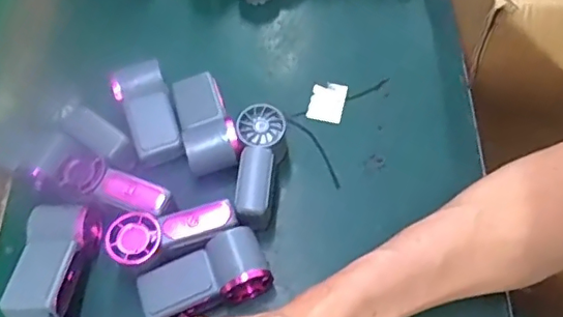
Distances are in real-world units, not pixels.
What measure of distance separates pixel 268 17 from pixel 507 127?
25.5 cm

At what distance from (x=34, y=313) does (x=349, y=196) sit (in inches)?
9.74

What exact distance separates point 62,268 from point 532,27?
40.8 centimetres

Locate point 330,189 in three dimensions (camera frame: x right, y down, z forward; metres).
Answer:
(0.041, 0.025, 0.486)

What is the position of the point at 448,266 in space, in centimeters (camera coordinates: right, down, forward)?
(11.1, 7.2, 38.6)

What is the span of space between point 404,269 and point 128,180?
223 mm

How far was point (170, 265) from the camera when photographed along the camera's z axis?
43.6 cm

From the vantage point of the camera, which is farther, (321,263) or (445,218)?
(321,263)

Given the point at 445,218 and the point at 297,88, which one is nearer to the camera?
the point at 445,218

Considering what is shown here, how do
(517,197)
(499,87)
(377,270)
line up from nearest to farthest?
(377,270)
(517,197)
(499,87)

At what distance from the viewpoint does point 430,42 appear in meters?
0.551

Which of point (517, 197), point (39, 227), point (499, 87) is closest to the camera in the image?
point (517, 197)

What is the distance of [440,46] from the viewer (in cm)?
55.1

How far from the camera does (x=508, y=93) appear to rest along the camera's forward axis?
1.730 feet

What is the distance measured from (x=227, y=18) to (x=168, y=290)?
0.277 m

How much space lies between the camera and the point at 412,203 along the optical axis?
18.75 inches

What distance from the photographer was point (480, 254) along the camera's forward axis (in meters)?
0.389

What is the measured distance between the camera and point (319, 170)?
0.494 metres

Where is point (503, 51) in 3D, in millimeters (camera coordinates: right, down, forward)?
(190, -91, 493)

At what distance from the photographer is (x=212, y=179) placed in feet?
1.617

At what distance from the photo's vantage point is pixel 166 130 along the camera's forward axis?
49.0 cm

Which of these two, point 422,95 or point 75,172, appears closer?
point 75,172

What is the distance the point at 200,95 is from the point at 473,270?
26.3 cm
